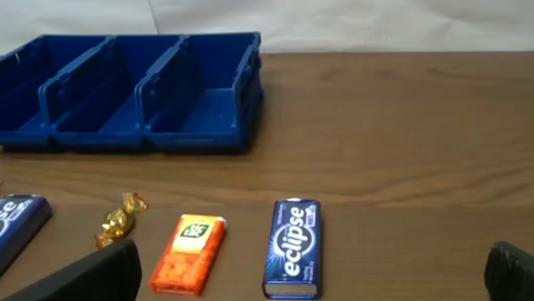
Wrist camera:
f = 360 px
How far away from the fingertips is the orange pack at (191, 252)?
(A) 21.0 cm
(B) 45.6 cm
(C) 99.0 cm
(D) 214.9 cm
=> A
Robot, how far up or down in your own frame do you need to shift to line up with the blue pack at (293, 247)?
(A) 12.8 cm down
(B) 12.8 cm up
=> A
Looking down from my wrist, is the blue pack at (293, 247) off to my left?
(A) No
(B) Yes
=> B
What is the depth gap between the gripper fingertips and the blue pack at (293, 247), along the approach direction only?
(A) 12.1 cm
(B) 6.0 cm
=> A
